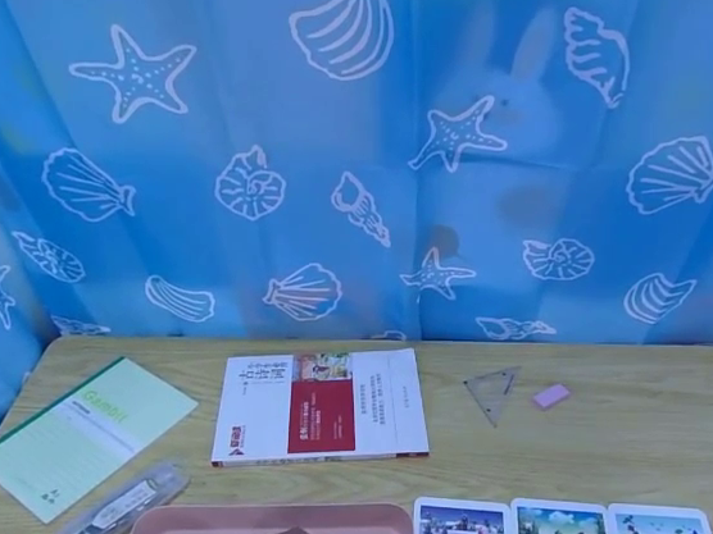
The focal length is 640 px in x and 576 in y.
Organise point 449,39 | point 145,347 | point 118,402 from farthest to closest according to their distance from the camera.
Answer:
point 145,347 → point 118,402 → point 449,39

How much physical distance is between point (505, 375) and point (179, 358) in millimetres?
420

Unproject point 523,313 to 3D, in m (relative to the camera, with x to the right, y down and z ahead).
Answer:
(0.214, 0.067, 0.807)

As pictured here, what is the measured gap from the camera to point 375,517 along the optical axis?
0.624 metres

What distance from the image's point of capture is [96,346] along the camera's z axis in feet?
2.770

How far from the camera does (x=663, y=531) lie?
607mm

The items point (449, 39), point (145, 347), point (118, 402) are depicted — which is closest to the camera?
point (449, 39)

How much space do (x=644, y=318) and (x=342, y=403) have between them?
1.306 ft

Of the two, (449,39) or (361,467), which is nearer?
(449,39)

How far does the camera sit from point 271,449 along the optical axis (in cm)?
69.5

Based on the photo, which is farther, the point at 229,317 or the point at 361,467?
the point at 229,317

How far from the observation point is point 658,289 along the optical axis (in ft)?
2.489

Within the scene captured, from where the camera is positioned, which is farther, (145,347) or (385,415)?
(145,347)

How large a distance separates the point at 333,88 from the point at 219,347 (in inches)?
16.14

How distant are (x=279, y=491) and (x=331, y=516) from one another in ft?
0.214

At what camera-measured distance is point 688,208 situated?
680 mm

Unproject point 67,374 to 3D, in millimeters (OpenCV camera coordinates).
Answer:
(-366, 151, 805)

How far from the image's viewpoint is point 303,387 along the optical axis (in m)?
0.764

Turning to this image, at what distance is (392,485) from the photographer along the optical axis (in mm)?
661

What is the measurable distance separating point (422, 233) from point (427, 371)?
0.643ft

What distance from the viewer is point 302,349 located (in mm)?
824

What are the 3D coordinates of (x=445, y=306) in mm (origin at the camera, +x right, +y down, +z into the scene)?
(114, 56, 810)

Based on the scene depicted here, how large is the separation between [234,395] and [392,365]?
198 millimetres
